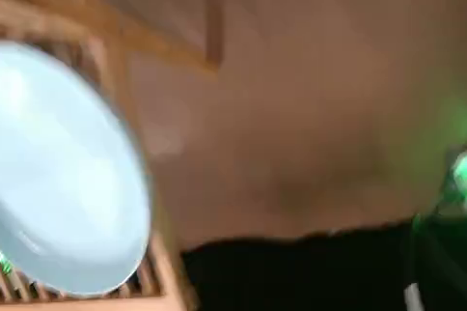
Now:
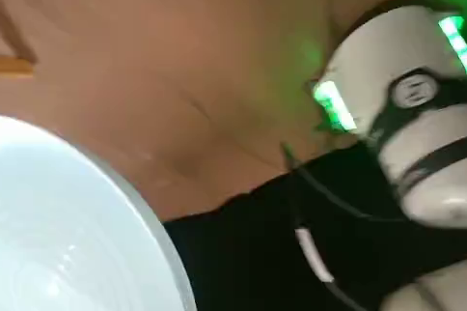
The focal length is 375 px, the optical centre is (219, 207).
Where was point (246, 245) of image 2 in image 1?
[316, 287]
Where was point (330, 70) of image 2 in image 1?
out of view
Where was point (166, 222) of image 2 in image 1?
[240, 238]
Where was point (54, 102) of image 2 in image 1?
[212, 103]
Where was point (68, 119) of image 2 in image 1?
[214, 121]
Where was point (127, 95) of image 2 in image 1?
[281, 116]
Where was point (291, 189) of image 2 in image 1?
[379, 247]
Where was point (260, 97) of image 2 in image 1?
[400, 154]
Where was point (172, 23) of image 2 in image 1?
[362, 66]
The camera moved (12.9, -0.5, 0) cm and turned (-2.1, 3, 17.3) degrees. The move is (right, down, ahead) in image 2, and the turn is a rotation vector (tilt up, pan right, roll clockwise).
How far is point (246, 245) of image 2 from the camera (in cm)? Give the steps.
Match in image 1: (316, 287)
Lens distortion: small
With the camera's turn undone = (316, 287) rotated by (2.1, -3, -17.3) degrees = (312, 243)
Shift in x = 312 − 246 = 66 px
Pixels from centre = 312 − 219 = 93 px
Depth = (focal length × move right − pixels from centre × move ahead) / shift = (375 × 12.9 − 93 × 0) / 66 = (4837.5 − 0) / 66 = 4837.5 / 66 = 73.3 cm
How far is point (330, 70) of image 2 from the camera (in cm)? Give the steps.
Match in image 1: out of view, so can't triangulate
Depth ≈ 49.3 cm
